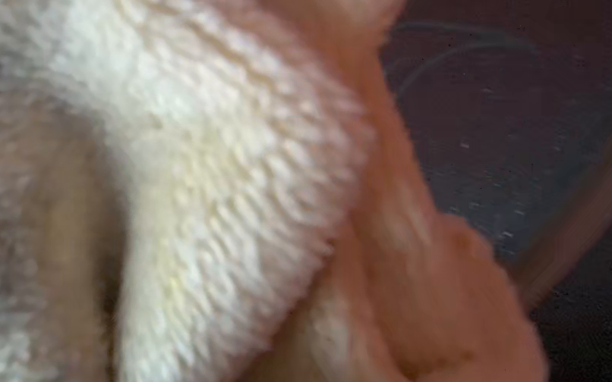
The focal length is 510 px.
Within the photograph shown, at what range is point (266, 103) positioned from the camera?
0.055m

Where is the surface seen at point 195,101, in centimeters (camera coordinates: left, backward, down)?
(1.2, -5.5, -0.9)

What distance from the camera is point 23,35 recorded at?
0.048 m

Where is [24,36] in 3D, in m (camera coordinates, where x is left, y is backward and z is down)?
(0.030, -0.048, -0.016)

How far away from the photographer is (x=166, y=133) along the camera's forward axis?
58 mm

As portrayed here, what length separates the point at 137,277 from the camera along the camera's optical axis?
70mm

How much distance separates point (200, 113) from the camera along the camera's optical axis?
0.056 meters

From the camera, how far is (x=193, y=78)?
5.3 centimetres

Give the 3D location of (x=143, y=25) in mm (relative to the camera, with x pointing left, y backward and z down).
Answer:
(16, -49, -16)

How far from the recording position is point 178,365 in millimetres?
70

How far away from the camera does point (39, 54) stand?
0.050 metres

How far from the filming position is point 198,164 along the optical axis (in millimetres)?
60
